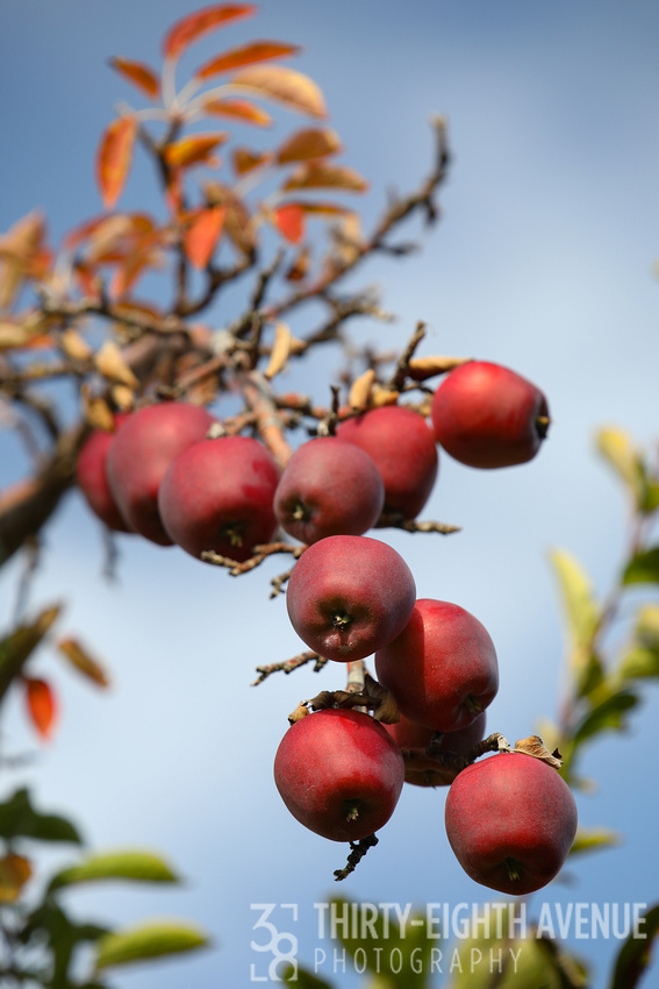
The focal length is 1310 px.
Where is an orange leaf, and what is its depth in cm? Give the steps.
Position in the image: (245, 56)
Edge pixels: (197, 70), (299, 45)
Apparent size = √((299 − 197)² + (70 − 45)²) = 105 px
Physical size ≈ 7.7 cm
Depth = focal length × physical size / apparent size = 1310 × 7.7 / 105 = 96.1 cm
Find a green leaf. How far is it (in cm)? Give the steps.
Position in the image: (116, 869)
Edge pixels: (52, 877), (167, 866)
Apparent size = √((167 − 52)² + (877 − 866)²) = 116 px
Physical size ≈ 7.9 cm
Depth = focal length × physical size / apparent size = 1310 × 7.9 / 116 = 89.2 cm
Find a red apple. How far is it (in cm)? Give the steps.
Position in the image: (151, 460)
Edge pixels: (128, 521), (173, 401)
Apparent size = √((173 − 128)² + (521 − 401)²) = 128 px
Physical size ≈ 6.6 cm
Depth = focal length × physical size / apparent size = 1310 × 6.6 / 128 = 67.5 cm
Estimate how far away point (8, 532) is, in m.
0.963
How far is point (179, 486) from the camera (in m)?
0.613
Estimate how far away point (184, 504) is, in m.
0.609
